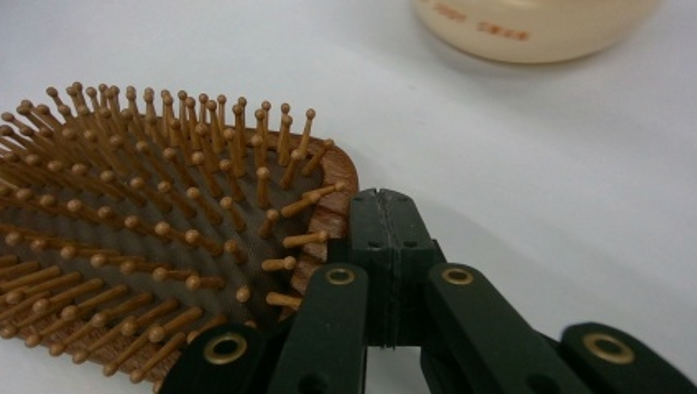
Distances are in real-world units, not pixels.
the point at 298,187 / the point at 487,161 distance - 7 cm
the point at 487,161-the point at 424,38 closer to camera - The point at 487,161
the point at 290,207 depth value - 10 cm
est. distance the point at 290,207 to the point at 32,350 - 10 cm
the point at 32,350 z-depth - 12 cm
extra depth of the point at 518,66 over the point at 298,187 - 4 cm
